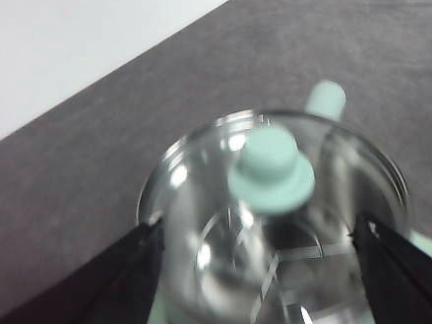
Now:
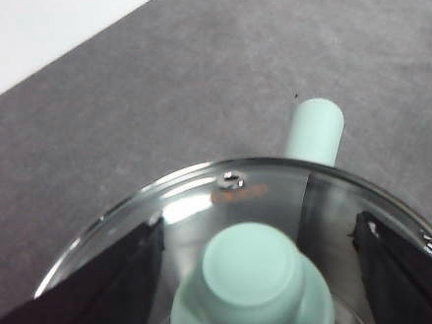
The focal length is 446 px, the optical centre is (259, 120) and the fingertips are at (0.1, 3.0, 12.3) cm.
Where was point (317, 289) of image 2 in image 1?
[305, 167]
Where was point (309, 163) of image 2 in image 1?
[315, 116]
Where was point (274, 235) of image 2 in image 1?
[283, 134]
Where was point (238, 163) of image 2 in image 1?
[268, 112]
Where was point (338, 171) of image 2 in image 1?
[334, 122]
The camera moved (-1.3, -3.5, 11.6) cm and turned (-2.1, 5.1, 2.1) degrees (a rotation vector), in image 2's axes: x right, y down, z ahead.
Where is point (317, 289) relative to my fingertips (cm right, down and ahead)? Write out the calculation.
Same point in image 1: (305, 167)
Lens distortion: small
With the camera's turn undone = (305, 167) rotated by (2.1, -5.1, -2.1) degrees = (266, 149)
Parallax in y = 149 − 289 = -140 px
Pixels from centre = 149 − 120 = 29 px
Depth = (focal length × move down − pixels from centre × move ahead) / parallax = (446 × (-3.5) − 29 × 11.6) / (-140) = (-1561 − 336.4) / (-140) = -1897.4 / (-140) = 13.6 cm
Right of the camera = (x − centre x) × depth / focal length = (317 − 259) × 13.6 / 446 = 1.8 cm
Down from the camera = (y − centre y) × depth / focal length = (289 − 120) × 13.6 / 446 = 5.2 cm
Offset = (right, down, depth) − fingertips = (1.8, 5.2, 13.6) − (0.1, 3.0, 12.3) = (1.7, 2.2, 1.3) cm
Would closing now pinch that exact spot? no
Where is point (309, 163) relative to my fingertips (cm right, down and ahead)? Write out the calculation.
Same point in image 1: (315, 116)
Lens distortion: small
With the camera's turn undone = (315, 116) rotated by (2.1, -5.1, -2.1) degrees = (275, 98)
Parallax in y = 98 − 163 = -65 px
Pixels from centre = 98 − 120 = -22 px
Depth = (focal length × move down − pixels from centre × move ahead) / parallax = (446 × (-3.5) − (-22) × 11.6) / (-65) = (-1561 − (-255.2)) / (-65) = -1305.8 / (-65) = 20.1 cm
Right of the camera = (x − centre x) × depth / focal length = (309 − 259) × 20.1 / 446 = 2.3 cm
Down from the camera = (y − centre y) × depth / focal length = (163 − 120) × 20.1 / 446 = 1.9 cm
Offset = (right, down, depth) − fingertips = (2.3, 1.9, 20.1) − (0.1, 3.0, 12.3) = (2.2, -1.1, 7.8) cm
Would closing now pinch that exact spot? no
